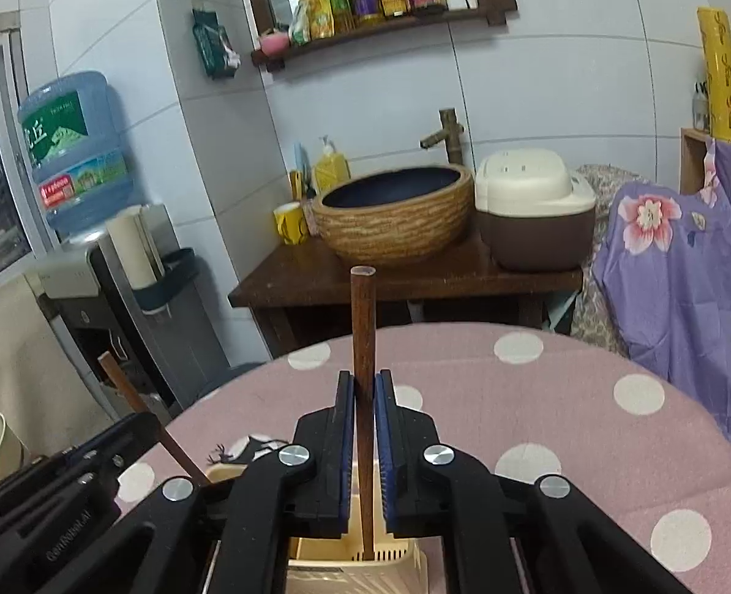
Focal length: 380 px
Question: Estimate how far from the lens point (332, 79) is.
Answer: About 98.3 centimeters

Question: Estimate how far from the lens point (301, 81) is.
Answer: About 100.5 centimeters

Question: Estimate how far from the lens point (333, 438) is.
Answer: About 8.6 centimeters

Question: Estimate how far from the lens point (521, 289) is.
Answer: About 67.3 centimeters

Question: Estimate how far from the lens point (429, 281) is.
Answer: About 72.2 centimeters

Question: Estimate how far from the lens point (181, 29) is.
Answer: About 66.9 centimeters

